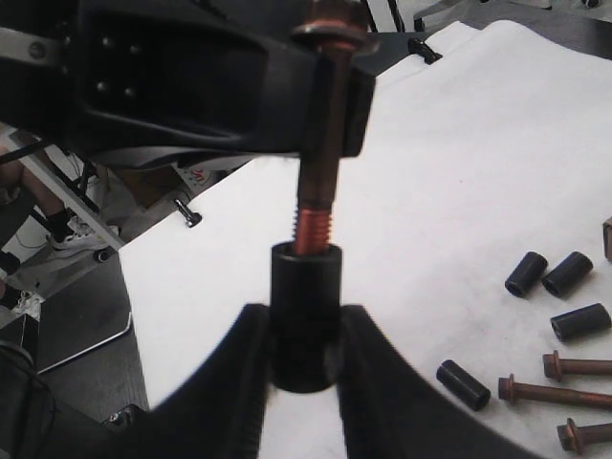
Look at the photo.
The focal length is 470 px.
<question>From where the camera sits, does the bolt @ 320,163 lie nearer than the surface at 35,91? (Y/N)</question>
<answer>Y</answer>
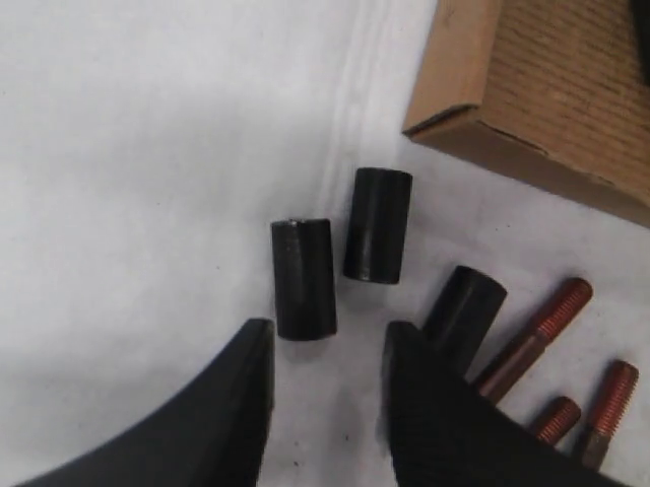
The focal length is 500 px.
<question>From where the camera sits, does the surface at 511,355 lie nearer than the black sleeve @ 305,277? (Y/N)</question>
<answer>N</answer>
